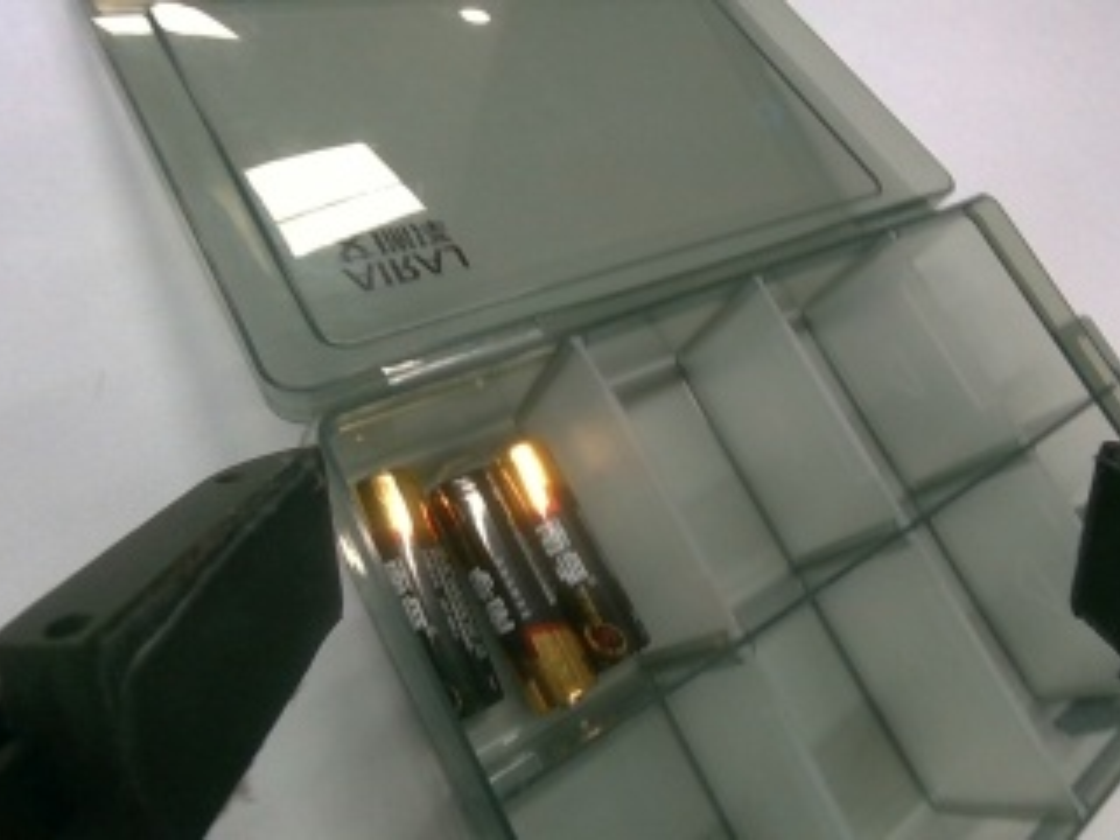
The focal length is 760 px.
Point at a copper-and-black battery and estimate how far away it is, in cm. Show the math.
Location: (404, 537)
Edge pixels: (377, 478), (482, 708)
Apparent size = √((482 - 377)² + (708 - 478)²) = 253 px
True size ≈ 4.7 cm
Distance = focal length · true size / apparent size = 760 · 4.7 / 253 = 14.1 cm
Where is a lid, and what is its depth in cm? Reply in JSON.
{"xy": [456, 166], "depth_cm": 19.7}
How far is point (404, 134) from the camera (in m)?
0.194
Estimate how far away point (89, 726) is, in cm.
5.2
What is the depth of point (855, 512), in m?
0.165
